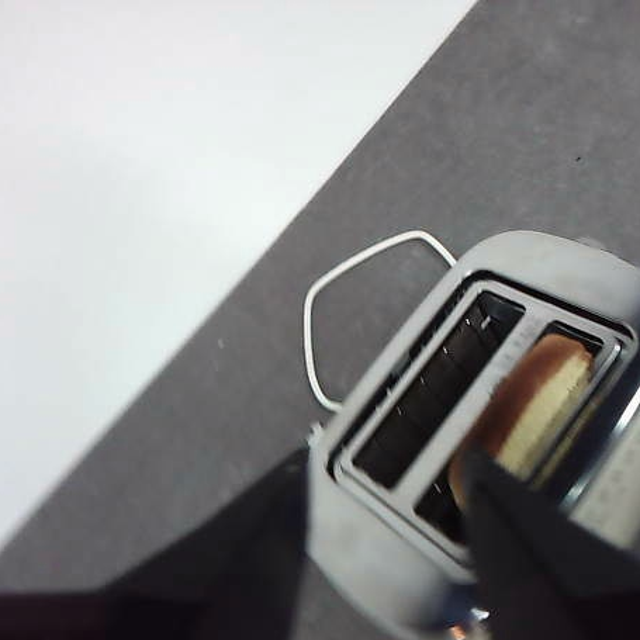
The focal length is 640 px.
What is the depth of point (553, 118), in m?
0.716
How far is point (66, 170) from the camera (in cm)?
61.3
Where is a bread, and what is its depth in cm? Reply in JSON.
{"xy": [542, 387], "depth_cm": 35.7}
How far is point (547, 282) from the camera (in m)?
0.390
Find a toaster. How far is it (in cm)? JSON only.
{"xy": [386, 538], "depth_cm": 34.9}
